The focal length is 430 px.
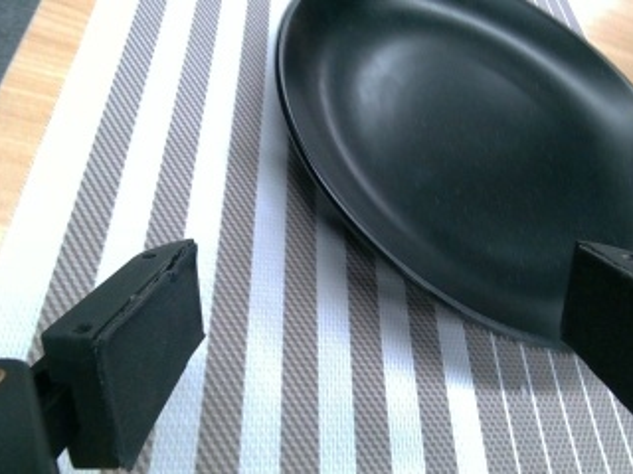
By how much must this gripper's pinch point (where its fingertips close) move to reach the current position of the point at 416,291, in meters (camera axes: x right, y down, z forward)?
(0.020, 0.013, 0.045)

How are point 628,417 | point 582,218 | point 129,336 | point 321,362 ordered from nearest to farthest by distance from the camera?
1. point 129,336
2. point 321,362
3. point 628,417
4. point 582,218

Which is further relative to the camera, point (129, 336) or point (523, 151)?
point (523, 151)

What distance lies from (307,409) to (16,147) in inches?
4.90

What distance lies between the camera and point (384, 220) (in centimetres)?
16.3

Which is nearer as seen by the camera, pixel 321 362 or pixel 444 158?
pixel 321 362

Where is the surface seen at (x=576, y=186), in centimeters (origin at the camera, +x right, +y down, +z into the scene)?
(12.9, -2.5, 20.4)

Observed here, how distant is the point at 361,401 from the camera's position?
134mm

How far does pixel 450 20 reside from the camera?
0.228 metres

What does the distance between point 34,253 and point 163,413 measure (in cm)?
6.0

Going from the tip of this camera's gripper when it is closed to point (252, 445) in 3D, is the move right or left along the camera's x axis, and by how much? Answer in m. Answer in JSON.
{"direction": "left", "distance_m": 0.035}

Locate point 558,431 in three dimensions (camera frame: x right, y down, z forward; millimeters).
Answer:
(87, 70, 147)

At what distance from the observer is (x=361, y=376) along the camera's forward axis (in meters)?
0.137

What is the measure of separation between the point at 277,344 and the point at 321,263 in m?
0.033

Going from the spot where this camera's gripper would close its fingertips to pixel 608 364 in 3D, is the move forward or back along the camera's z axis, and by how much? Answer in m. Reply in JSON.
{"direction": "back", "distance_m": 0.036}

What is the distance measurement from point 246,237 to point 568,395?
0.436ft

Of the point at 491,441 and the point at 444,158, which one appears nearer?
the point at 491,441

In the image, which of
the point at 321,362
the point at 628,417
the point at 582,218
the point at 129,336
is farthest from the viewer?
the point at 582,218

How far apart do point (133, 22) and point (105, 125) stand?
5.6cm

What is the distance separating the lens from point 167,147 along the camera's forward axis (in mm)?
158

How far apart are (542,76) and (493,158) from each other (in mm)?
77

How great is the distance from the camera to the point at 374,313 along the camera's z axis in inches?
5.88

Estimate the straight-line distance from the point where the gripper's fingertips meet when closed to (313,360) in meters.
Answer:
0.043

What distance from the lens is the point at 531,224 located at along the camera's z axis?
0.187 meters

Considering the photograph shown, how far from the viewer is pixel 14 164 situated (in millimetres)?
141

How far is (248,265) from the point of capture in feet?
0.476

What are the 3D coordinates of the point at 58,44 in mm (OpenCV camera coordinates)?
(-97, -73, 167)
